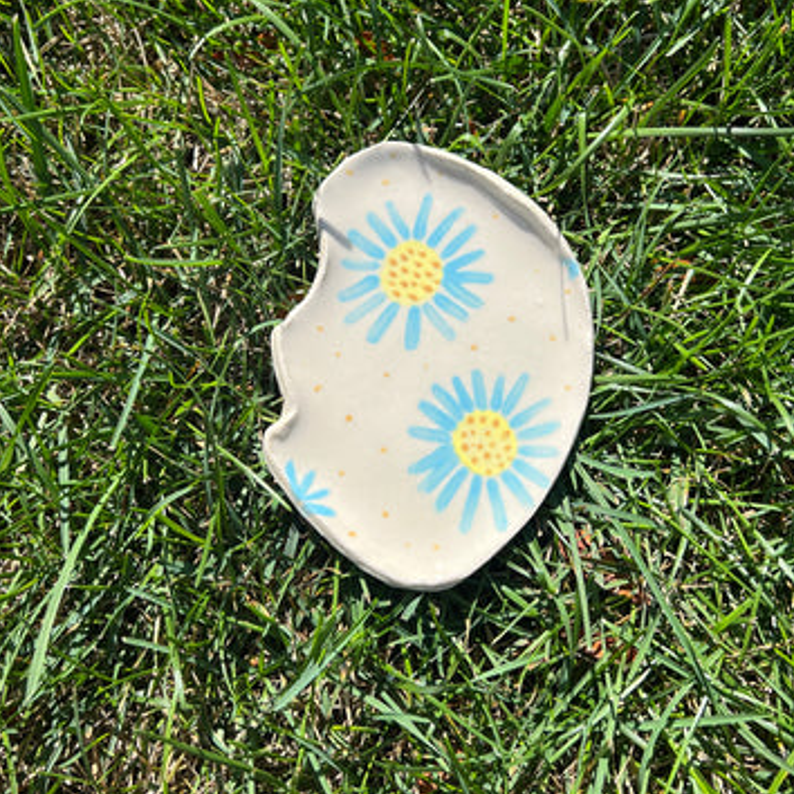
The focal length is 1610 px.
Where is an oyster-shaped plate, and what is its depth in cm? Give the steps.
Location: (427, 364)
Opposite edges: (409, 584), (445, 153)
Apparent span = √((445 − 409)² + (584 − 153)²) = 433 px
Real span ≈ 14.0 cm
Distance = focal length × real span ÷ apparent span = 1610 × 14.0 ÷ 433 = 52.1 cm
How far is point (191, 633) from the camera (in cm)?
52.2
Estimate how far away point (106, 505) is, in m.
0.524
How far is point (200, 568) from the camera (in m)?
0.512
